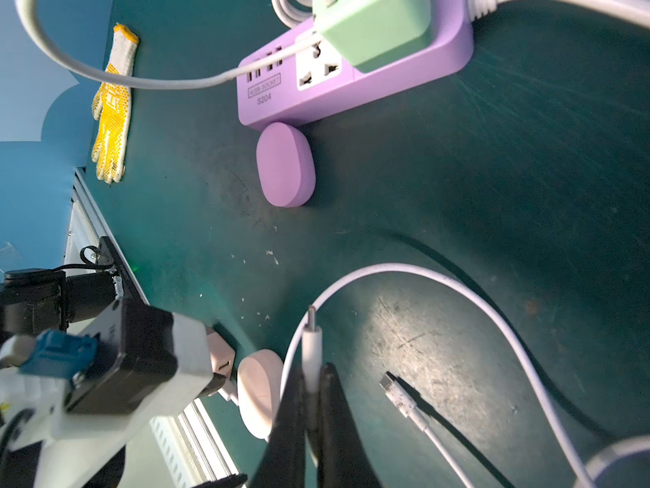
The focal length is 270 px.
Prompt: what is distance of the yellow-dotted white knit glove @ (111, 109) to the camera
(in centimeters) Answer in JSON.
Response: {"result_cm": 40.8}

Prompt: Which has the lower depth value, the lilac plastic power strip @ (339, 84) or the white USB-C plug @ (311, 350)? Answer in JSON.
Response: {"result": "white USB-C plug"}

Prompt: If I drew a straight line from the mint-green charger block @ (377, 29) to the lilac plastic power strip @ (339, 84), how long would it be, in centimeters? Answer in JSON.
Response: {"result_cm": 4.6}

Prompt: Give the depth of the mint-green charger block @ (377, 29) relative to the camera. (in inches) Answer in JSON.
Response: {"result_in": 4.7}

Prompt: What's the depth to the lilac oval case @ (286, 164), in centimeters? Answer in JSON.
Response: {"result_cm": 19.4}

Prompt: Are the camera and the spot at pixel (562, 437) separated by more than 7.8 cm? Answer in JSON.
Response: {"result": true}

